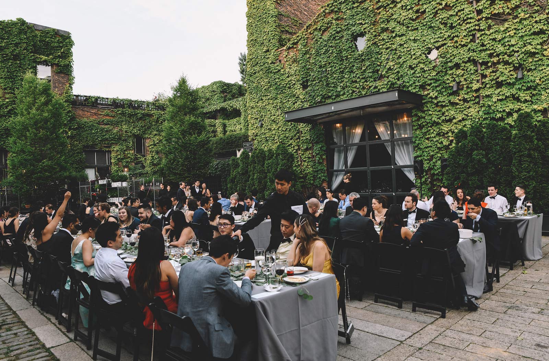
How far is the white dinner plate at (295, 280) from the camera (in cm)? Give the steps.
Opposite edges: (283, 279), (308, 279)
Real size ≈ 24.8 cm
Apparent size = 308 − 283 = 25 px
Focal length ≈ 350 px
Depth = focal length × real size ÷ apparent size = 350 × 24.8 ÷ 25 = 347.2 cm
